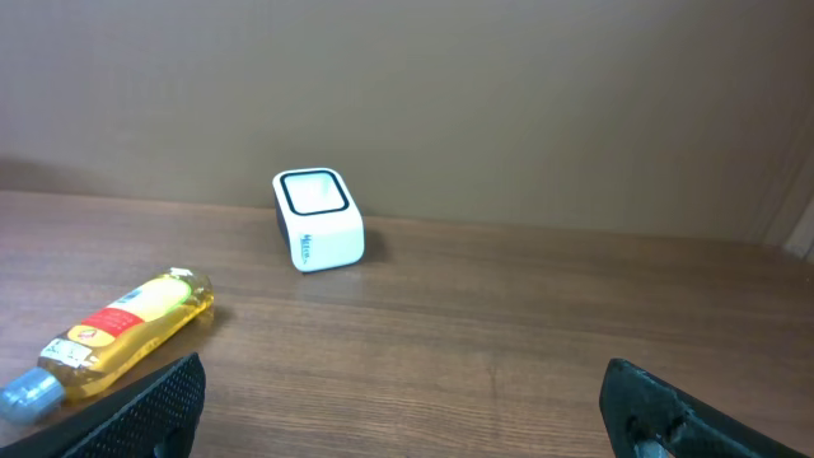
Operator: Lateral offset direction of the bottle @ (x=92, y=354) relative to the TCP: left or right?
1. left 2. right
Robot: 1.
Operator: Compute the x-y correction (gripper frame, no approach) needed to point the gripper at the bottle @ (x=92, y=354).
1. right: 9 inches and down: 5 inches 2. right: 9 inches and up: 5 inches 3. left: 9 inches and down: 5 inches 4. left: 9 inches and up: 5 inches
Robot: 3.
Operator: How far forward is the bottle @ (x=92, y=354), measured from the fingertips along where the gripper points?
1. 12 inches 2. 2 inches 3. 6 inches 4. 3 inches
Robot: 3.
